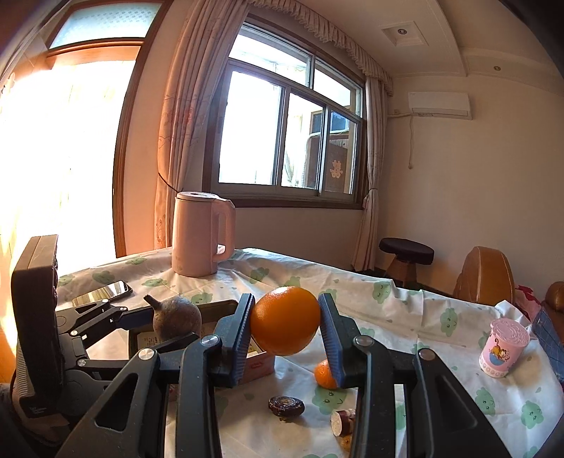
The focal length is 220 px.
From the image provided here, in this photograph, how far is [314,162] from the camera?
75.76 inches

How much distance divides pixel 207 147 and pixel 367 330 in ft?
4.12

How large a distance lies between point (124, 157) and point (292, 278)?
1.08 meters

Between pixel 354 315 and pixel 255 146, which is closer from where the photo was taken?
pixel 354 315

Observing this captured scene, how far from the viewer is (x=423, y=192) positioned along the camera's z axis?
2.06 metres

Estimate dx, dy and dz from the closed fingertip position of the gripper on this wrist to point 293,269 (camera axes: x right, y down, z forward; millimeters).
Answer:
(20, 31, 413)

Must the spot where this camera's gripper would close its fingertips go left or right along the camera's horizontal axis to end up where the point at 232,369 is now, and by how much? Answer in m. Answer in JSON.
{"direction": "left", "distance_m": 0.019}

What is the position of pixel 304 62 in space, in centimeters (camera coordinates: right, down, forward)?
(18.8, -171.3, 151.5)

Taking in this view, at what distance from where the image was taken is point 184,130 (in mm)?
943

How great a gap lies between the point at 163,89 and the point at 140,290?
1102 mm

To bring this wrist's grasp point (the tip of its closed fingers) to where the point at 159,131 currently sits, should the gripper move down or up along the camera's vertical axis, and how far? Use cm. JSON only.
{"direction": "up", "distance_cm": 62.5}

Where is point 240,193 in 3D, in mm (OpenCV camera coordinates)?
(-304, -343, 1452)

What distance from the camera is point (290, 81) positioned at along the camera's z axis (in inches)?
55.71

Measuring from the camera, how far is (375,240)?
7.781 feet

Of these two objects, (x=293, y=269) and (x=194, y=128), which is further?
(x=194, y=128)

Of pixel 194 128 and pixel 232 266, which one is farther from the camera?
pixel 194 128

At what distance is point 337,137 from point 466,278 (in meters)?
1.83

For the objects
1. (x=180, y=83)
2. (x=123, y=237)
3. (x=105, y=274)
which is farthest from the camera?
(x=123, y=237)

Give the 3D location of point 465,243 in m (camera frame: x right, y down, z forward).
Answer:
(1.933, 0.005, 1.721)

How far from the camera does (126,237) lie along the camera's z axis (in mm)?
981

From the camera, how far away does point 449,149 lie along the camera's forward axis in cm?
171.0

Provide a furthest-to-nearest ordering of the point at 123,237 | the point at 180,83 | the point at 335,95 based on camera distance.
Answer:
the point at 335,95 → the point at 123,237 → the point at 180,83

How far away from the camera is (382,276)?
227.7cm

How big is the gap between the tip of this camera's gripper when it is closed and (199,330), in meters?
0.10

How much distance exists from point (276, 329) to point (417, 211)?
2.58 m

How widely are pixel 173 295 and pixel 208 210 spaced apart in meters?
0.23

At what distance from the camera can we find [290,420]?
192 millimetres
